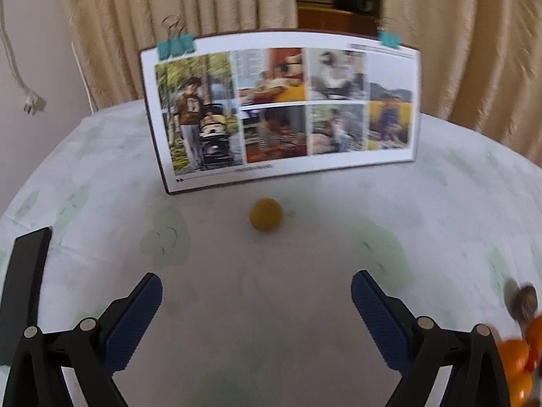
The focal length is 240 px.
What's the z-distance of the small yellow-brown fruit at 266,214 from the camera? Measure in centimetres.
18.1 cm

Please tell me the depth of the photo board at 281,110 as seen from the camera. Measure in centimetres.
20.1 cm

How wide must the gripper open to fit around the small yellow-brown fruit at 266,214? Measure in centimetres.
2.7 cm

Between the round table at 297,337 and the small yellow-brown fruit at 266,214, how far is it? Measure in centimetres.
9.3 cm

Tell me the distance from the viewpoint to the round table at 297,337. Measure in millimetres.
134 mm

